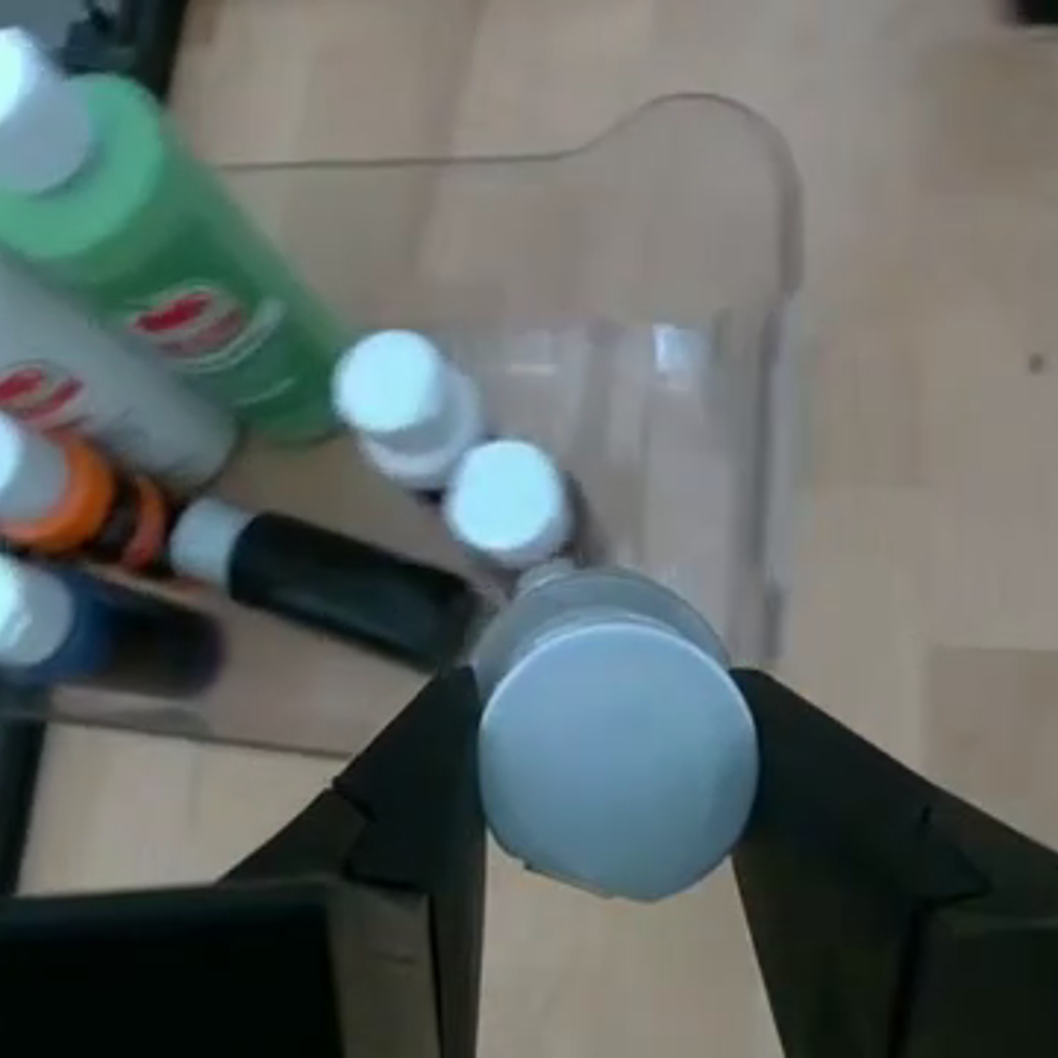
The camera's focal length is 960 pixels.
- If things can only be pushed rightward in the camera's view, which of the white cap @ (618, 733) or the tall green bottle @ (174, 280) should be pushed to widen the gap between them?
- the white cap
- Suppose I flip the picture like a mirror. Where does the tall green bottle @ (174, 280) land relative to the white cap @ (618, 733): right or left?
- right
